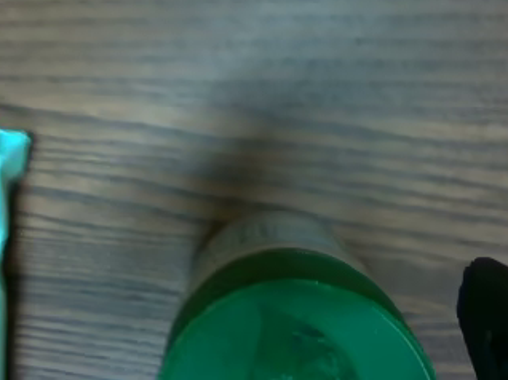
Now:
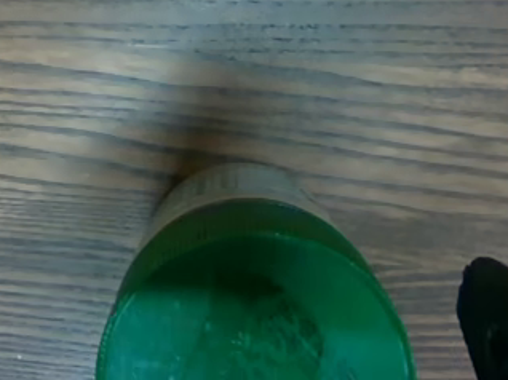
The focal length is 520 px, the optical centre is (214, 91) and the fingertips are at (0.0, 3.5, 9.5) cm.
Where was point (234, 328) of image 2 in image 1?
[278, 370]
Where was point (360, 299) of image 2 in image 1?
[393, 345]
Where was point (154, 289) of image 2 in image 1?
[205, 332]
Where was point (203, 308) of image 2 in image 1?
[251, 351]
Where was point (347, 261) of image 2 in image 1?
[381, 308]
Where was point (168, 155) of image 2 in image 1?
[208, 202]
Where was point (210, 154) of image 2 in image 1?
[248, 202]
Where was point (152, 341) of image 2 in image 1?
out of view
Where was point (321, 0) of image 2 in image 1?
[352, 59]
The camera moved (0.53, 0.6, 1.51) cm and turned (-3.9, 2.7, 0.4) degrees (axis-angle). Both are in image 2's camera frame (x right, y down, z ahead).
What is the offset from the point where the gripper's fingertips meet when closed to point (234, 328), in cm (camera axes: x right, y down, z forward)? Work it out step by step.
In image 1: (278, 370)
Lens distortion: small, but the point shifts too little to triangulate reliably
Depth by eye: about 9.3 cm
Right of the camera = (x - centre x) * depth / focal length = (234 - 214) * 9.3 / 520 = 0.4 cm
Down from the camera = (y - centre y) * depth / focal length = (328 - 91) * 9.3 / 520 = 4.2 cm
Offset = (right, down, depth) - fingertips = (0.4, 4.2, 9.3) - (0.0, 3.5, 9.5) = (0.4, 0.7, -0.2) cm
Between the fingers? yes
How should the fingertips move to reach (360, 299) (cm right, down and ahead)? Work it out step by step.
In image 1: (393, 345)
Lens distortion: small
Corrected for the turn = (393, 345) rotated by (3.9, -2.7, -0.4) degrees = (363, 298)
Parallax in x = 363 - 360 = 3 px, too small to triangulate
Depth by eye: about 9.4 cm
Right of the camera = (x - centre x) * depth / focal length = (360 - 214) * 9.4 / 520 = 2.6 cm
Down from the camera = (y - centre y) * depth / focal length = (299 - 91) * 9.4 / 520 = 3.8 cm
Offset = (right, down, depth) - fingertips = (2.6, 3.8, 9.4) - (0.0, 3.5, 9.5) = (2.6, 0.3, -0.1) cm
Between the fingers? maybe
